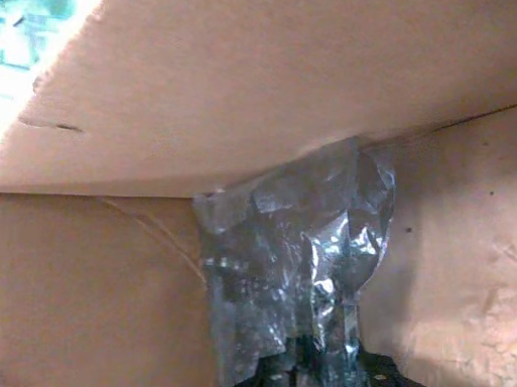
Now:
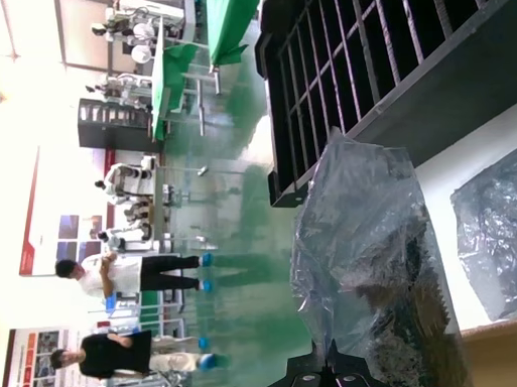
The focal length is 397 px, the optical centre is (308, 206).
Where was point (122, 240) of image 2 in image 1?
out of view
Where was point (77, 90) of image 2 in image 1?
out of view
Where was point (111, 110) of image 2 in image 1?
out of view
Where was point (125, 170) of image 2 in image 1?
out of view
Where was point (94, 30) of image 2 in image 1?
out of view
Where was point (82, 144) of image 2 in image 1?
out of view
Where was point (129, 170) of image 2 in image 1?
out of view
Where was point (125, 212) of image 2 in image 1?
out of view
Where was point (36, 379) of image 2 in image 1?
out of view
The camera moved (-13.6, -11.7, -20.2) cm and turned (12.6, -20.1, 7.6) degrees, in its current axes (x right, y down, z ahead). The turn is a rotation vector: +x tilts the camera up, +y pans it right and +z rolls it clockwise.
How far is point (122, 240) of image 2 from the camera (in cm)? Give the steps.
Match in image 1: out of view, so can't triangulate
Depth ≈ 638.5 cm
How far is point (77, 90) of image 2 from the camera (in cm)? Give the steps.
Match in image 1: out of view, so can't triangulate
Depth ≈ 754.7 cm
